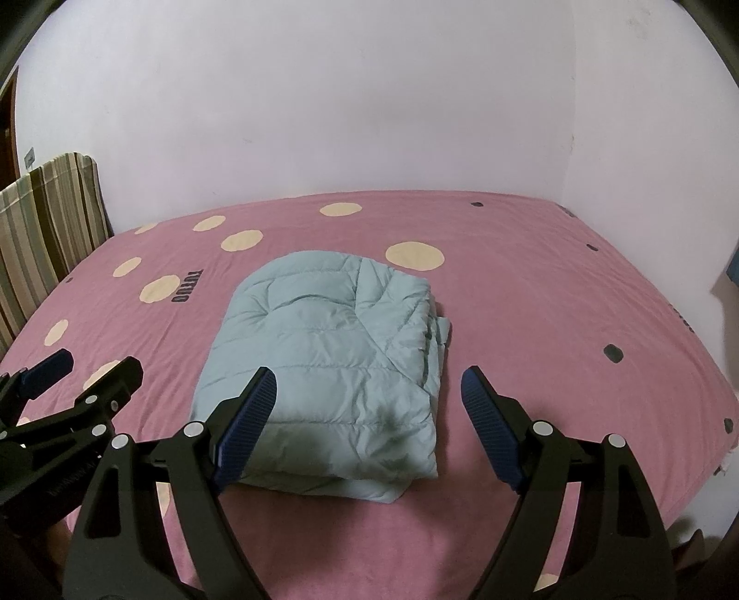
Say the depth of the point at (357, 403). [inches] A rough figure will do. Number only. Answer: 8
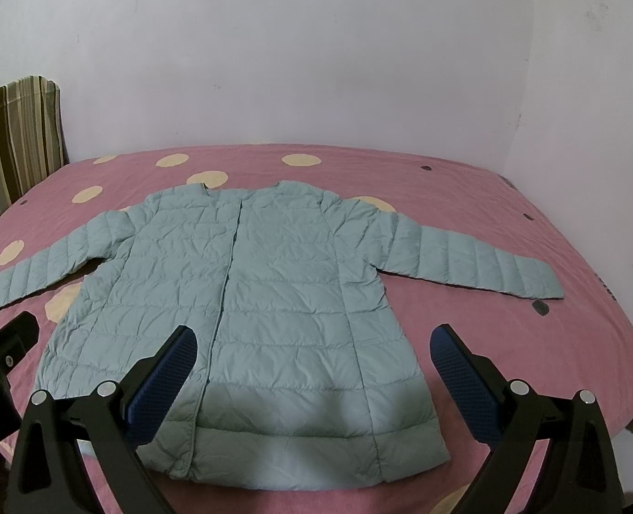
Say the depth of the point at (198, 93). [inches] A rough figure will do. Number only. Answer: 30
